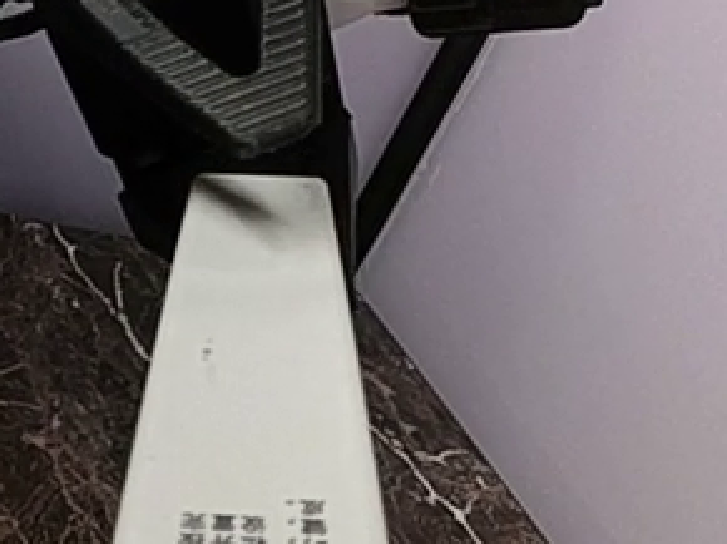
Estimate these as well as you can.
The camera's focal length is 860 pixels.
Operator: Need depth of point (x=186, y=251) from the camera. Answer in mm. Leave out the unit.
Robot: 138
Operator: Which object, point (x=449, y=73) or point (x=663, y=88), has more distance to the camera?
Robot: point (x=449, y=73)
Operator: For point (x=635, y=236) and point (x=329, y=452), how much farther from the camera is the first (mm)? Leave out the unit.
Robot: 637
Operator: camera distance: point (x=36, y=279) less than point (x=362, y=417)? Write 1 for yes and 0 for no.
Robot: 0
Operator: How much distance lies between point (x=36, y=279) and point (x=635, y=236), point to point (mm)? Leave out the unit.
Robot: 510
